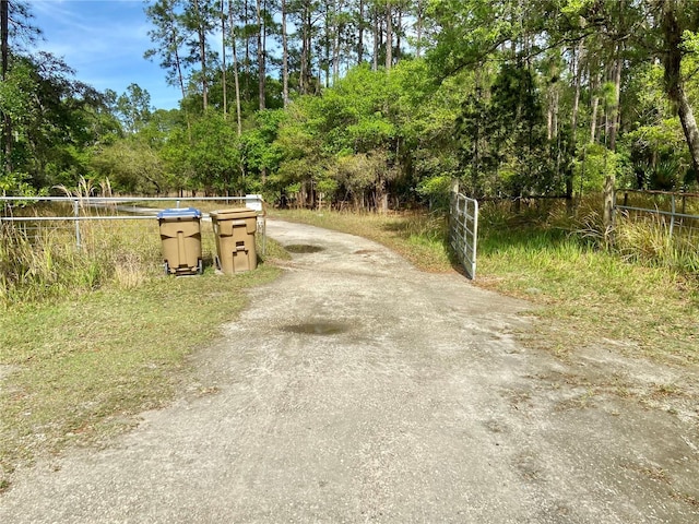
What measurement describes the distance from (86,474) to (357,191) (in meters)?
19.0

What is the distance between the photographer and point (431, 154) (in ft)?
55.2

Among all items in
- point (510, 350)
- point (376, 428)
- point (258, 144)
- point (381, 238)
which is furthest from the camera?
point (258, 144)

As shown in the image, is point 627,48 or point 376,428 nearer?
point 376,428

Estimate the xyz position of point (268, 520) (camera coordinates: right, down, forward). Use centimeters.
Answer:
(-42, 135, 233)

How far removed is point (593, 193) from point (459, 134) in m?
4.17

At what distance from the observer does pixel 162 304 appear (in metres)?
6.40

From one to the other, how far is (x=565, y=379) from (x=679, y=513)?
169cm

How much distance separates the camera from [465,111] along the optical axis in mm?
13281

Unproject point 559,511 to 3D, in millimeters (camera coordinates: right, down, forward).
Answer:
(1137, 1350, 2410)

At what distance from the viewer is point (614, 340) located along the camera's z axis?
16.7ft

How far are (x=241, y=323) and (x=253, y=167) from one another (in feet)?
76.5

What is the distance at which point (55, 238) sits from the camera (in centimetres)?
728

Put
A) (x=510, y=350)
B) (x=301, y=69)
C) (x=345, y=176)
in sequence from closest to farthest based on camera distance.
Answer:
1. (x=510, y=350)
2. (x=345, y=176)
3. (x=301, y=69)

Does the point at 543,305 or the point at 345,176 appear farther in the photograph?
the point at 345,176

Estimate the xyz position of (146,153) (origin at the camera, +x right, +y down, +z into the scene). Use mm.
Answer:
(-15772, -8460, 34688)

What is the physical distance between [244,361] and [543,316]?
4.03m

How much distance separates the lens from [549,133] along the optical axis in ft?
48.7

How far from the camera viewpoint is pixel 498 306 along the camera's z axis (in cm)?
660

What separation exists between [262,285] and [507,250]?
5.53 m

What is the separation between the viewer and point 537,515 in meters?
2.38

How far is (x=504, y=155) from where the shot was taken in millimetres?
12898

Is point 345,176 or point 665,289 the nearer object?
point 665,289
